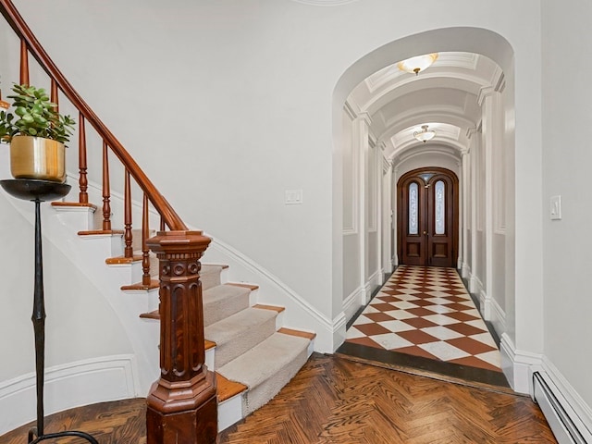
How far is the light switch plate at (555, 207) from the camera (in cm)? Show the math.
Edges: (555, 195), (555, 220)
Physical span ≈ 13.0 cm
Span in pixels = 220 - 195 = 25 px
Focal length ≈ 300 px
Distance = focal length · physical span / span in pixels = 300 · 13.0 / 25 = 156.0 cm
